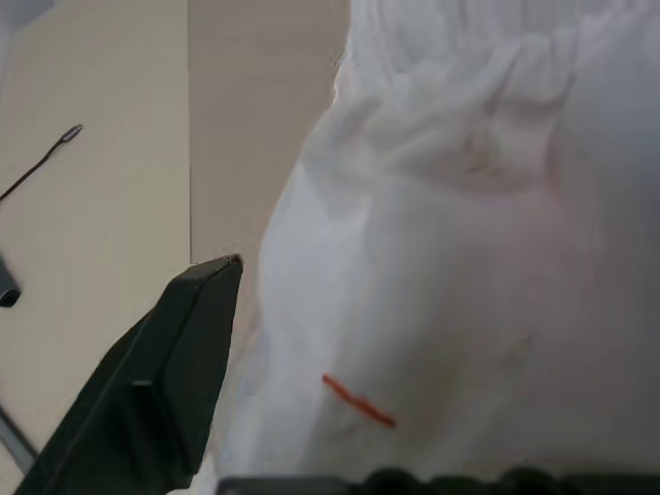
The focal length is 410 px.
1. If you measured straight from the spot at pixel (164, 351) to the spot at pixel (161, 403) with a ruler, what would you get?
That's roughly 8 millimeters.
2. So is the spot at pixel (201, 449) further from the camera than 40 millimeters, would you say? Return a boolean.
true
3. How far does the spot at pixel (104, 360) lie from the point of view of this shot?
The spot at pixel (104, 360) sits about 67 millimeters away.
